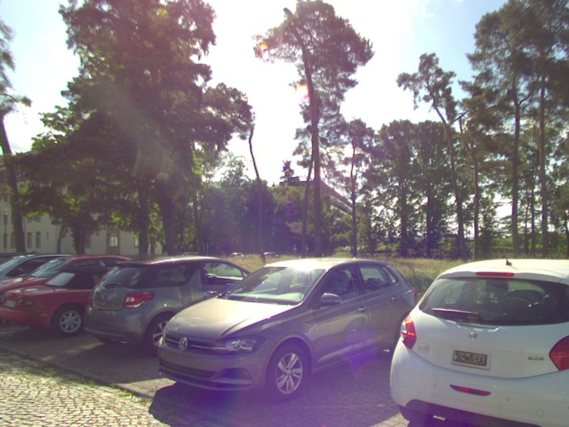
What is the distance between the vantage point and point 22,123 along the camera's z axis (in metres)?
34.7

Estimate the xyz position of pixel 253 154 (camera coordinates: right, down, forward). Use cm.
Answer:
(-313, -566, 5088)

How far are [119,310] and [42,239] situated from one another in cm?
6949

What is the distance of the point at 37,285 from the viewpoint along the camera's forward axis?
10373mm

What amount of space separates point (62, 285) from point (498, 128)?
3972 centimetres

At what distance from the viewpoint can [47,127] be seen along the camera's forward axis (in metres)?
43.7

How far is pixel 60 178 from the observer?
1914cm

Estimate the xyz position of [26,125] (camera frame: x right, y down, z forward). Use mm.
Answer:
(-17555, -5790, 34826)

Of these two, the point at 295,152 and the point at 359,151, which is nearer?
the point at 359,151

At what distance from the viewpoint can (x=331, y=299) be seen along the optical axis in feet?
18.3

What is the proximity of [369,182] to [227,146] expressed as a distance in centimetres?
4095

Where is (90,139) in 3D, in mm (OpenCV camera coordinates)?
(-7706, -2841, 20200)

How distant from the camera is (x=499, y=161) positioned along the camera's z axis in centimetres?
5599

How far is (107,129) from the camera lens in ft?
73.6

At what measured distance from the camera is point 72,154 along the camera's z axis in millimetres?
20055

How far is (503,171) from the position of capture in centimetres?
5608

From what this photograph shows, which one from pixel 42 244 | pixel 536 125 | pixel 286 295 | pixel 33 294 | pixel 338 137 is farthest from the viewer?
pixel 42 244

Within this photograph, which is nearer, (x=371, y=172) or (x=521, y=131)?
(x=521, y=131)

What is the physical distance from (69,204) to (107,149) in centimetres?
2230

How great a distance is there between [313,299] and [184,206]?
16.8 metres

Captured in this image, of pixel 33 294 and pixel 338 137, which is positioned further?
pixel 338 137

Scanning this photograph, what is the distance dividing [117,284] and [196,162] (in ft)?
90.9

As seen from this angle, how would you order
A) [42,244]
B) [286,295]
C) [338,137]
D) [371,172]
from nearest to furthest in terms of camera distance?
[286,295] < [371,172] < [338,137] < [42,244]
